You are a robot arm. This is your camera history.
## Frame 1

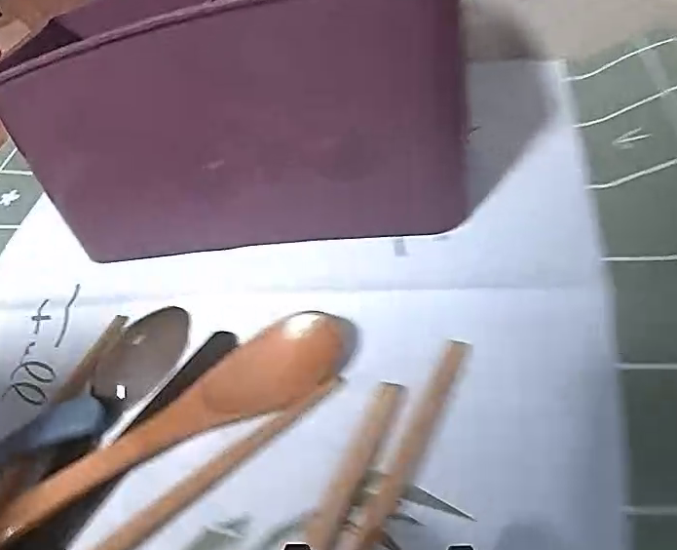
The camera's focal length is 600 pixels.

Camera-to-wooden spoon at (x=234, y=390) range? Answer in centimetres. 18.8
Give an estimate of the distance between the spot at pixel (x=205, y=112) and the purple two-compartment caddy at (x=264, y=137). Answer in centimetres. 2.2
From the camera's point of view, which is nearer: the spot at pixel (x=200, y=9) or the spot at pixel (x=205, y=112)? spot at pixel (x=200, y=9)
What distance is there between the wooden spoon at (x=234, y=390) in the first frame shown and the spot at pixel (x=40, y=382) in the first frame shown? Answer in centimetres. 9.6
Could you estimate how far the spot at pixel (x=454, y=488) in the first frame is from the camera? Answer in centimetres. 15.6
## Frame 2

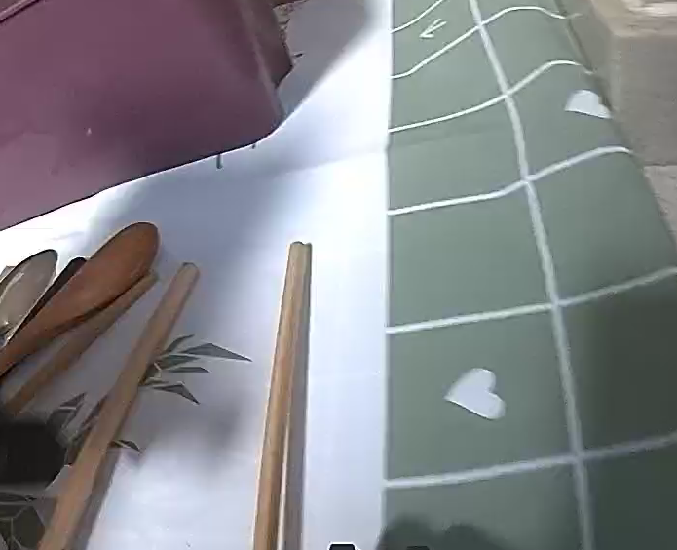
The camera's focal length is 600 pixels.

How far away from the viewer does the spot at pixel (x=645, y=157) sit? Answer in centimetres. 18.6
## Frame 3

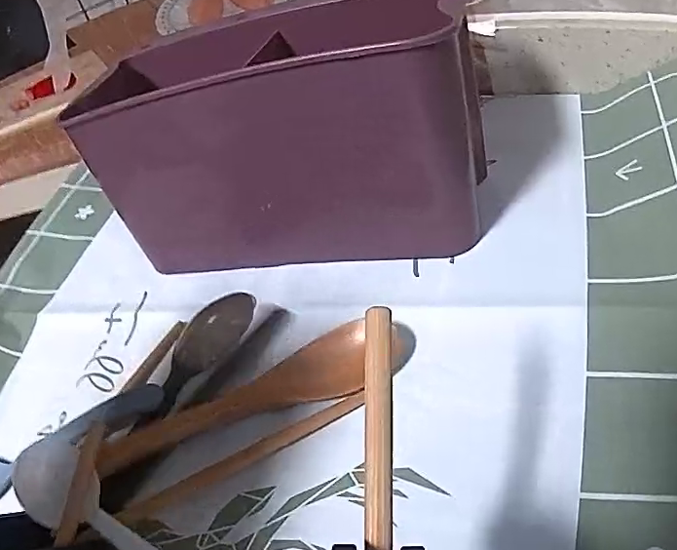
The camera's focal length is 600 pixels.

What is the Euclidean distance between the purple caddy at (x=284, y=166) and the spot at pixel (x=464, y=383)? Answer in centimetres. 11.6
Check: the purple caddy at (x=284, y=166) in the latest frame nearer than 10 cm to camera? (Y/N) N.
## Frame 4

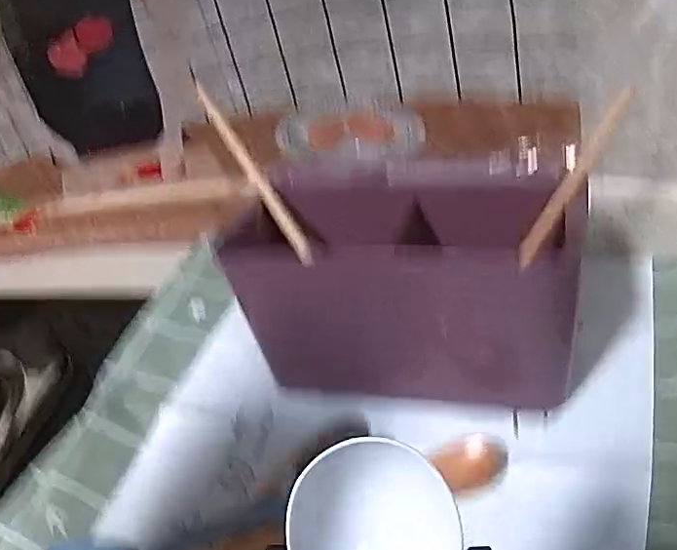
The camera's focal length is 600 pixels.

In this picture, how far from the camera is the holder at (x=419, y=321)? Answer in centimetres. 29.0
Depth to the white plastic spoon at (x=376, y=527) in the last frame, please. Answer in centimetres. 10.8
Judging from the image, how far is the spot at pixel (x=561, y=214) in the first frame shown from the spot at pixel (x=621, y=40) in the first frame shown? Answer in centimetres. 14.6
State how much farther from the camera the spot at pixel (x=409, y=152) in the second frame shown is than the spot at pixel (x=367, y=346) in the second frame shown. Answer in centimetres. 4.8
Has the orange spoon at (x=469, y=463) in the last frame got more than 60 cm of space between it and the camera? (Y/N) N.
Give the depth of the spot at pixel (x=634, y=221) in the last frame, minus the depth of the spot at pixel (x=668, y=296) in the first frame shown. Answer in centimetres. 19.5
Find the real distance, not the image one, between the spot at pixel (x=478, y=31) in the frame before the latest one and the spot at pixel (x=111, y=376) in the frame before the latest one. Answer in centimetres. 28.1
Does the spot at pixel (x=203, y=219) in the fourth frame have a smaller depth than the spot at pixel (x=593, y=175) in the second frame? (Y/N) N.
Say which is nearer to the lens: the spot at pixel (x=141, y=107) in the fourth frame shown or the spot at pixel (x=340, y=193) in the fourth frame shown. spot at pixel (x=340, y=193) in the fourth frame shown
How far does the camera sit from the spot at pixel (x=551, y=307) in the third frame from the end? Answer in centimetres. 15.6
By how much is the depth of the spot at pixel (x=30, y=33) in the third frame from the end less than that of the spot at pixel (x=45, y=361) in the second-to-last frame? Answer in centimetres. 9.3
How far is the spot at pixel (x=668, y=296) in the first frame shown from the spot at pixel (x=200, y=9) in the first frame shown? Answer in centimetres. 17.7
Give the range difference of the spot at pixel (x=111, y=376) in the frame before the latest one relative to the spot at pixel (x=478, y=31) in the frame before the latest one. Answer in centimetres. -6.0
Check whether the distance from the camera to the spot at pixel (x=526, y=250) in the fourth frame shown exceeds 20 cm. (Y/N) Y.
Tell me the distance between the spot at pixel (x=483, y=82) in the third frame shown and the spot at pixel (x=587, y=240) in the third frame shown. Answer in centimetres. 15.2
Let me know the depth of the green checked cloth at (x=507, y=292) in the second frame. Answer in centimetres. 16.5
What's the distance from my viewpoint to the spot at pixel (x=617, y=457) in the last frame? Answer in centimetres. 27.1
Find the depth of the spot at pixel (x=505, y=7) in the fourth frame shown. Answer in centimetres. 33.5
